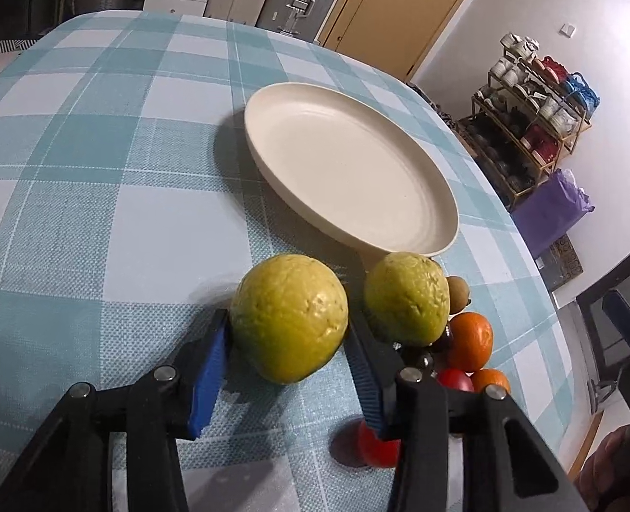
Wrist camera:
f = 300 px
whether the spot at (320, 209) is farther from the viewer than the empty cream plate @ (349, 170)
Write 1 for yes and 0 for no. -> 0
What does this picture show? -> A two-jawed gripper is over a table with a teal and white checkered cloth, with yellow-green and red or orange fruits near an empty cream plate, and a rack of shoes against the wall behind.
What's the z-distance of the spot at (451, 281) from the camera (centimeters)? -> About 18.9 cm from the camera.
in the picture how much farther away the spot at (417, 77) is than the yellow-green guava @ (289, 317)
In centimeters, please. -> I'd say 207.6 cm.
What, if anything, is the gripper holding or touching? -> A round yellow-green fruit is between the gripper's jaws.
